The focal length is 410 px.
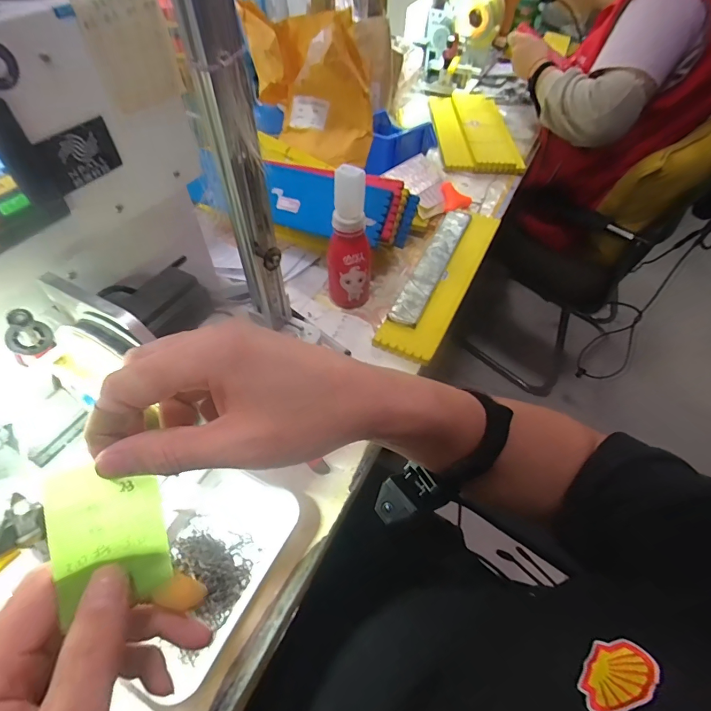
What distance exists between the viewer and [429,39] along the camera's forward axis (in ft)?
2.84

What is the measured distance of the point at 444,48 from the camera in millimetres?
830

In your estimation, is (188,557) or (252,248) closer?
(188,557)

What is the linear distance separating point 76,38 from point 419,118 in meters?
0.67

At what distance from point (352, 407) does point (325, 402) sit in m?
0.02

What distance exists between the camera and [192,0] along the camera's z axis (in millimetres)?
256

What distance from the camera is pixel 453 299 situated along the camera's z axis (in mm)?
543

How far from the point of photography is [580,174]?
0.66 meters

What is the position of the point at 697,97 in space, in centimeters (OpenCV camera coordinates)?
(52.8, -39.9, 63.2)

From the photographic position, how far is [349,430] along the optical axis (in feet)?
0.68

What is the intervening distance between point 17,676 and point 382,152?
2.253ft

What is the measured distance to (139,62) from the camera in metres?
0.32

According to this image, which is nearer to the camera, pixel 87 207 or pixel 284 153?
pixel 87 207

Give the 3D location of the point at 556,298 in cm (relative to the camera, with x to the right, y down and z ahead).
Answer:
(48.7, -13.8, 99.2)

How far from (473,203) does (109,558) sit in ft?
2.13

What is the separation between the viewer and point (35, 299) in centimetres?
31.2

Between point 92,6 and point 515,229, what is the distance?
0.83m

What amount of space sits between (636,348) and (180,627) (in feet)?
3.69

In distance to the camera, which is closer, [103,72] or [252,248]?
[103,72]

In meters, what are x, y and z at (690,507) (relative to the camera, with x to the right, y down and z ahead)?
(0.202, 0.092, 0.247)

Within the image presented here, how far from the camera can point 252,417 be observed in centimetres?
19.4

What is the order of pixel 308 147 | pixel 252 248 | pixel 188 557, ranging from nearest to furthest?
1. pixel 188 557
2. pixel 252 248
3. pixel 308 147

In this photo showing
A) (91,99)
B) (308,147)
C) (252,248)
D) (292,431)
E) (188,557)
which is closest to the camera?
(292,431)
